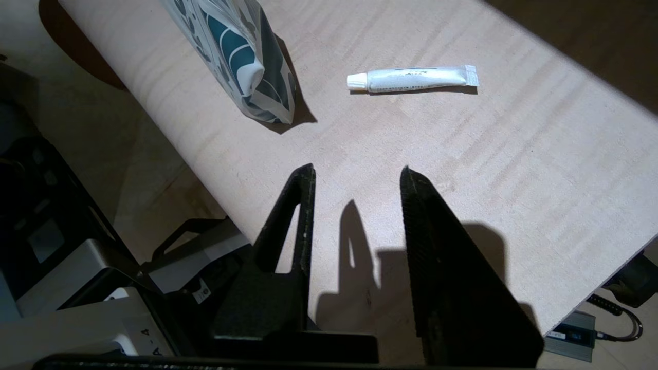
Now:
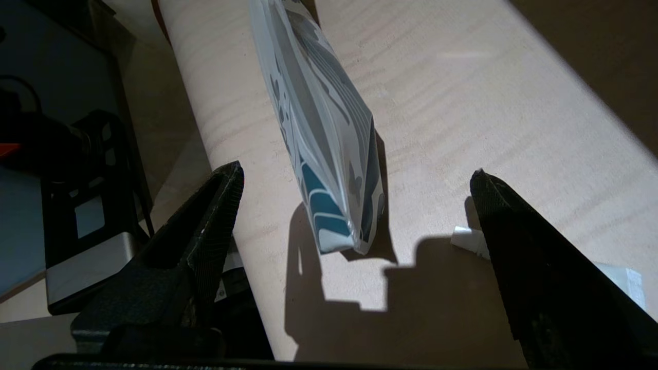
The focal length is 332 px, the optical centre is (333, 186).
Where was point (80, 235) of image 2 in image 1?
[41, 260]
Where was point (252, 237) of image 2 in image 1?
[200, 149]
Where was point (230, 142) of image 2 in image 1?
[160, 83]
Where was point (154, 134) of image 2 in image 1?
[90, 170]
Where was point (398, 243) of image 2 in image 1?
[313, 108]
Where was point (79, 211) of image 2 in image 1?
[34, 239]
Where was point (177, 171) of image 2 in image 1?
[126, 200]
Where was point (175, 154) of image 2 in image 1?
[119, 184]
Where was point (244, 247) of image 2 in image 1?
[197, 160]
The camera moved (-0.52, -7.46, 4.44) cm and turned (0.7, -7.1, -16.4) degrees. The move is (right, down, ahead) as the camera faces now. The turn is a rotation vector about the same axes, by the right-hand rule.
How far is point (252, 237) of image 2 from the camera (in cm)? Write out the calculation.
In image 1: (200, 149)
Lens distortion: small
Without the rotation = (200, 149) rotated by (-0.7, 7.1, 16.4) degrees = (260, 125)
Parallax in y = 125 - 237 = -112 px
Pixels from centre = 125 - 186 = -61 px
Depth = (focal length × move down - pixels from centre × move ahead) / parallax = (332 × (-7.46) - (-61) × 4.44) / (-112) = (-2476.72 - (-270.84)) / (-112) = -2205.88 / (-112) = 19.7 cm
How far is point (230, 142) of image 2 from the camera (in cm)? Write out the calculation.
In image 1: (160, 83)
Lens distortion: small
Without the rotation = (160, 83) rotated by (-0.7, 7.1, 16.4) degrees = (242, 56)
Parallax in y = 56 - 142 = -86 px
Pixels from centre = 56 - 186 = -130 px
Depth = (focal length × move down - pixels from centre × move ahead) / parallax = (332 × (-7.46) - (-130) × 4.44) / (-86) = (-2476.72 - (-577.2)) / (-86) = -1899.52 / (-86) = 22.1 cm
